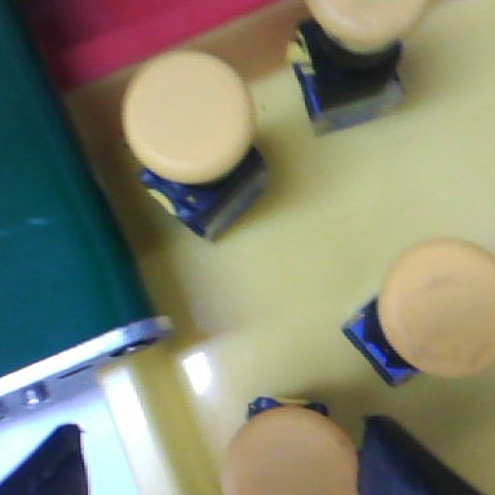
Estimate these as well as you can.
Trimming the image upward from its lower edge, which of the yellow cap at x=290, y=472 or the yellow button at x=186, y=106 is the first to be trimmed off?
the yellow cap
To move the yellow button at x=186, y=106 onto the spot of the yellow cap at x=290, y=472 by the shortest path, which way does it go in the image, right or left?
right
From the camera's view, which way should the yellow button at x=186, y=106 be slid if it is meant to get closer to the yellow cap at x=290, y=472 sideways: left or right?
right
